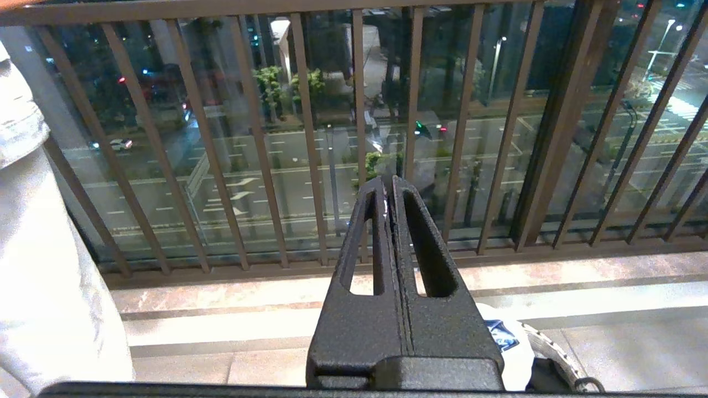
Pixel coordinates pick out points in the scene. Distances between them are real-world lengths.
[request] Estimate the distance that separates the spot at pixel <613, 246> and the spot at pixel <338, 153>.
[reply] 95.1 cm
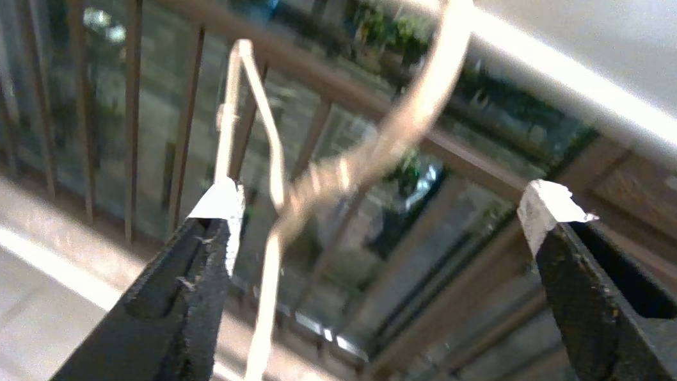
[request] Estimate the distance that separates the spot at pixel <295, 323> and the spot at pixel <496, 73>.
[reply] 83.2 cm
